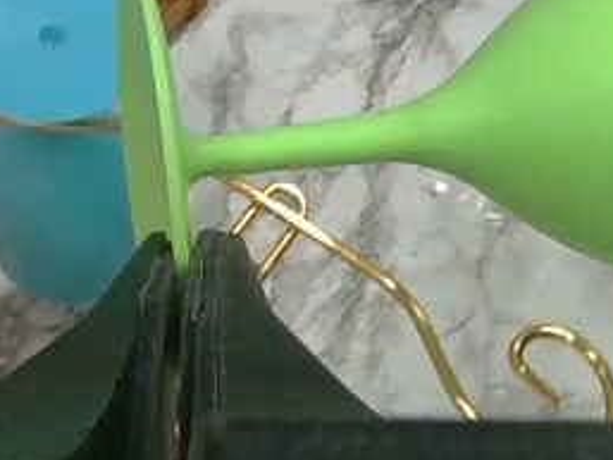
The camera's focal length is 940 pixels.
What is the distance between the camera and pixel (234, 303) (millimetres)?

110 millimetres

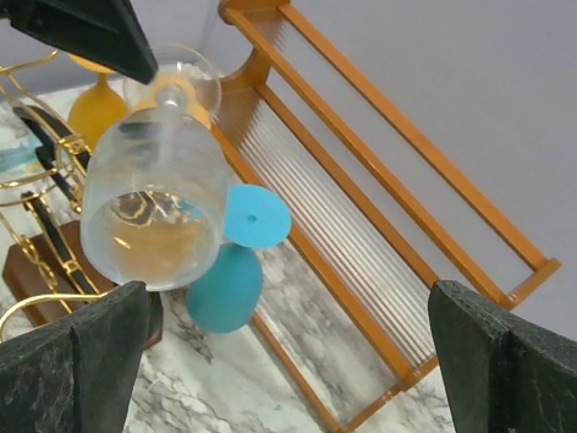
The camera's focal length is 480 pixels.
What is the distance between the camera and pixel (450, 121) (millimetres)?

659 millimetres

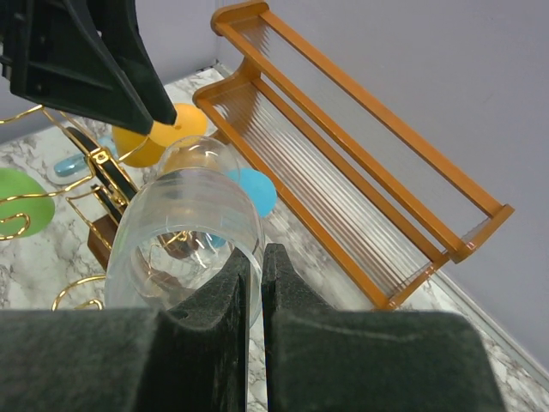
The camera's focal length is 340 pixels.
What is the distance between the camera and pixel (311, 197) (millimetres)?

548 millimetres

